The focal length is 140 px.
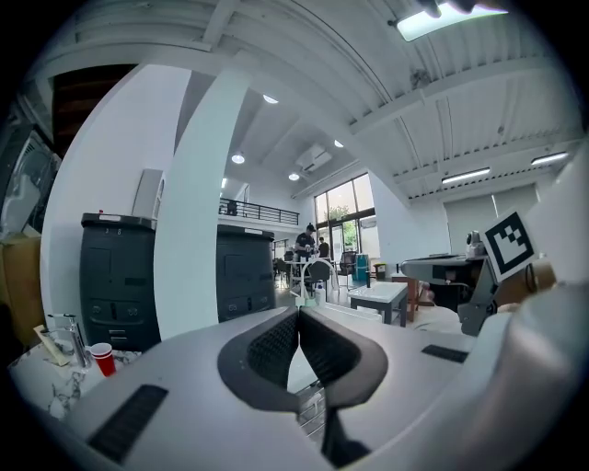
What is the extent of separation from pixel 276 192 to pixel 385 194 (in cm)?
530.1

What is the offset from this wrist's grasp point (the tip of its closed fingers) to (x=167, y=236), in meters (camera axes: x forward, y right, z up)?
(0.252, -0.431, 0.055)

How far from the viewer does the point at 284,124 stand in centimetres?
422.6

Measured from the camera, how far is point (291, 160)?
19.993 ft

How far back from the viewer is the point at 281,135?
474.5cm

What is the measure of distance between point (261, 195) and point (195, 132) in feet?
22.237

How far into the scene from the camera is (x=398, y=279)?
2.035 metres

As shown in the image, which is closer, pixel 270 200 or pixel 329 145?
pixel 329 145

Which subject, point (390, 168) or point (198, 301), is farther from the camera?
point (390, 168)

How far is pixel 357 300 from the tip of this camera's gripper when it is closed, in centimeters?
129.8

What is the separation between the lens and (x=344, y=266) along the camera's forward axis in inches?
144.08

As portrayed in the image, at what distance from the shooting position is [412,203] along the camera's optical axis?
12.586 ft

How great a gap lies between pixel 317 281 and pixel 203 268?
2135 millimetres

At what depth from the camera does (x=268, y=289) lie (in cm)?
94.5

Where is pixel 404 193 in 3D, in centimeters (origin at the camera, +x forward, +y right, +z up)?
(342.1, 324.4, 130.2)

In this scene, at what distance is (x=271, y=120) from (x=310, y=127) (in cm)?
143.9

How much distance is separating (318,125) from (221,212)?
6046 millimetres

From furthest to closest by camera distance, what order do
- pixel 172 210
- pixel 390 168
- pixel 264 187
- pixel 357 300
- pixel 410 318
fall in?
1. pixel 264 187
2. pixel 390 168
3. pixel 410 318
4. pixel 357 300
5. pixel 172 210

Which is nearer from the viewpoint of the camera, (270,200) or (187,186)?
(187,186)

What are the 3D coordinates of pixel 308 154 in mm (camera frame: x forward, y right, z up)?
(5367, 561, 3537)

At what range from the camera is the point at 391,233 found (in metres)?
4.372

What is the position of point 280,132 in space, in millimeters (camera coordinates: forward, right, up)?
(4610, -590, 4036)

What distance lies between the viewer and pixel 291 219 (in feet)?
26.416

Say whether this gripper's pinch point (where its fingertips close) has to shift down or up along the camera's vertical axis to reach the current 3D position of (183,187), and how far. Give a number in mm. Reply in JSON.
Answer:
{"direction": "up", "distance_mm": 236}

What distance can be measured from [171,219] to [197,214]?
91 millimetres

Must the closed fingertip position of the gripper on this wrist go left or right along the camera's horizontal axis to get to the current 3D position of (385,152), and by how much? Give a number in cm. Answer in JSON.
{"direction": "right", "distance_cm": 164.1}

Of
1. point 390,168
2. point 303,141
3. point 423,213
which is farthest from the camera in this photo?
point 303,141
